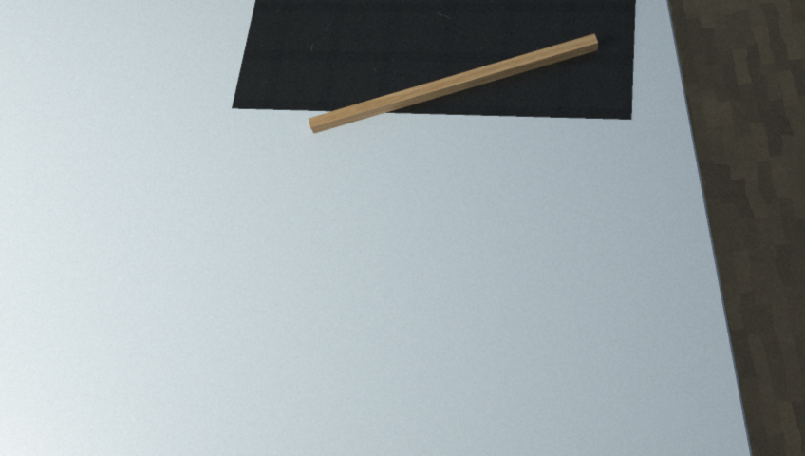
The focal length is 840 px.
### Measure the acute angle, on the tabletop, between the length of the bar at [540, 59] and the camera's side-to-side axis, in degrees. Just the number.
13

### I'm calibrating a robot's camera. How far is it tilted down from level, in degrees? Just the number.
66

